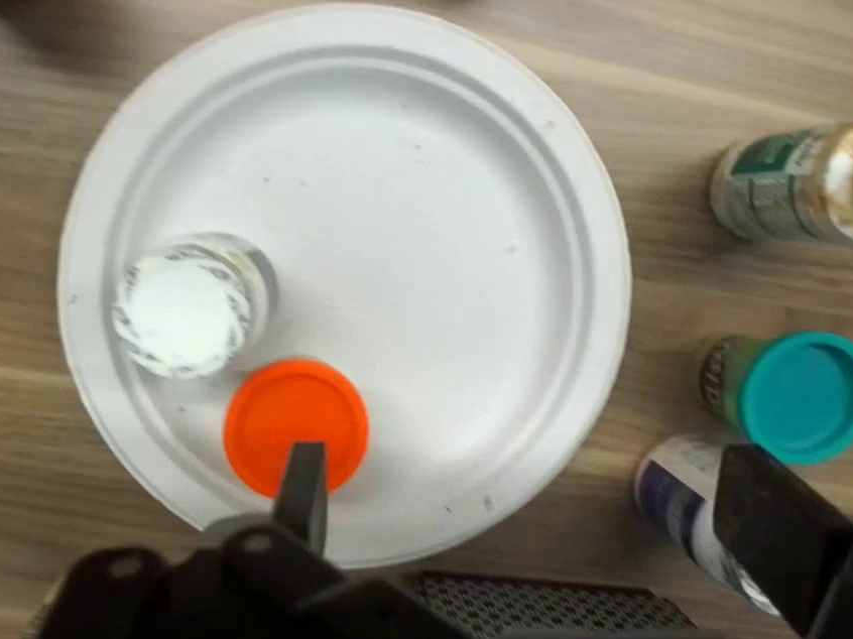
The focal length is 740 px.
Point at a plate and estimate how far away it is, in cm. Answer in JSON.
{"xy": [344, 134], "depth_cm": 29.0}
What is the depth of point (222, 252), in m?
0.229
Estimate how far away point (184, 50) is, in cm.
28.0
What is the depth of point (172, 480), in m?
0.293
